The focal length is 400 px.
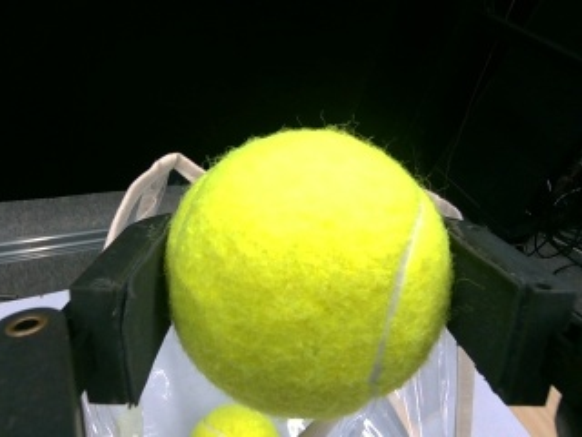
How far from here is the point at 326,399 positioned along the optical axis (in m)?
0.076

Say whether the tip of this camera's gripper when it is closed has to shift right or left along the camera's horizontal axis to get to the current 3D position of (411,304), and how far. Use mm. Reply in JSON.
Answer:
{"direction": "right", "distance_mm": 20}

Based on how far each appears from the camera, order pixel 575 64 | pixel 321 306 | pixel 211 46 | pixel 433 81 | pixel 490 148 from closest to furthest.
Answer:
pixel 321 306
pixel 575 64
pixel 211 46
pixel 433 81
pixel 490 148

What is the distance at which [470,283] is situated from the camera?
0.083m

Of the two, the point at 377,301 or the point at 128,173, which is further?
the point at 128,173

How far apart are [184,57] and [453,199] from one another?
3.606 ft

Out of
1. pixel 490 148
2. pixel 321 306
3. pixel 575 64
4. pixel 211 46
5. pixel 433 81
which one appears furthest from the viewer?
pixel 490 148

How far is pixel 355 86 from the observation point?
1.381 metres

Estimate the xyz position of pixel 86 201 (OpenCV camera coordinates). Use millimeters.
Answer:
(-714, -60, 1336)

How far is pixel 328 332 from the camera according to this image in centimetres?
7.1

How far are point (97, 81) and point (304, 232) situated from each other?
3.889 ft

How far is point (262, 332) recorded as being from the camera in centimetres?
7.1

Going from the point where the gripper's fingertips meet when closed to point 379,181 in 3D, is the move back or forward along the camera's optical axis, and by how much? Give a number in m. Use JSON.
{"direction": "back", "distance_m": 0.037}

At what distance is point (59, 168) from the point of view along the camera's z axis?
1.203 m

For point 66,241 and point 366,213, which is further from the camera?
point 66,241

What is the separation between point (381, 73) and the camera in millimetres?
1362

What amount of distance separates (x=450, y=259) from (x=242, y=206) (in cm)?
4.6

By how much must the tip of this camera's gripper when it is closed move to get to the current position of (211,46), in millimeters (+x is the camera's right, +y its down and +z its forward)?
(-227, -492, 990)

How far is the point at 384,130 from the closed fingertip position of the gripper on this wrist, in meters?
1.412

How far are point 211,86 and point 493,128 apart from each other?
0.913 metres

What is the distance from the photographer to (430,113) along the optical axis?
131.0 centimetres

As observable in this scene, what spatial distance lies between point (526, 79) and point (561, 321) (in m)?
1.365

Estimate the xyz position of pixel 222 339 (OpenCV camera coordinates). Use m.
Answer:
(-0.013, 0.023, 0.075)

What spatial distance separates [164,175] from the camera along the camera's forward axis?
8.99 inches

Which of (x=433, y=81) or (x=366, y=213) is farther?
(x=433, y=81)

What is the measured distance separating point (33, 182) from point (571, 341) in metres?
1.434

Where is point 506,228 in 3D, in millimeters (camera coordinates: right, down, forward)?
(804, 38, 1522)
